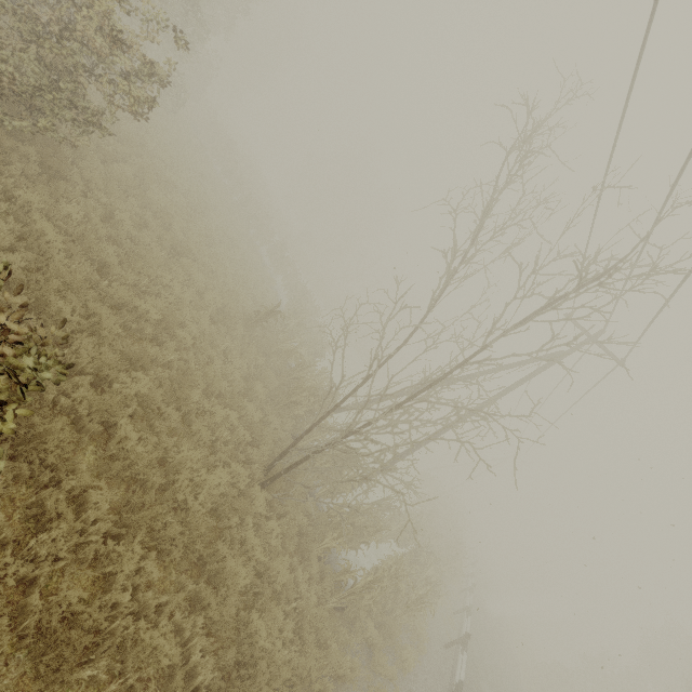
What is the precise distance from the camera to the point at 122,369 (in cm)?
642

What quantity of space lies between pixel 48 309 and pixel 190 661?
5766 mm

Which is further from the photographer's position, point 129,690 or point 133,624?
point 133,624

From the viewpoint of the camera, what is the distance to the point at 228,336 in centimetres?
1170

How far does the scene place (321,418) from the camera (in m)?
9.33

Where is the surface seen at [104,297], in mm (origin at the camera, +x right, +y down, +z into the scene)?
(-4960, -988, 7102)

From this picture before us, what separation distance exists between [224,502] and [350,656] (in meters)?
5.24

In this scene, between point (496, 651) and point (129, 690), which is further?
point (496, 651)

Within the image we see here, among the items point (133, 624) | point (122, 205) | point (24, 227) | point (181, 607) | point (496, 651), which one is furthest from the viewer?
point (496, 651)

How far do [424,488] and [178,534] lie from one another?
3255cm

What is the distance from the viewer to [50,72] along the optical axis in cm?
735

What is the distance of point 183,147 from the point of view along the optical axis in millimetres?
19391

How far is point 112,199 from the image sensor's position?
9617 mm

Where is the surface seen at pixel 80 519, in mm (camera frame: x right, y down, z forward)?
(-3249, 2124, 4234)

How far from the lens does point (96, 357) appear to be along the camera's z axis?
5988 mm

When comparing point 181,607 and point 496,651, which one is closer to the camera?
point 181,607

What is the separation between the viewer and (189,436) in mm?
7527

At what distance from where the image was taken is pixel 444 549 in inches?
890

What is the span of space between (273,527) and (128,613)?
11.5ft

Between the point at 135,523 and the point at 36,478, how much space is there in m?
1.43

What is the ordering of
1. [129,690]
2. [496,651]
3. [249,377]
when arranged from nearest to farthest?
[129,690] → [249,377] → [496,651]
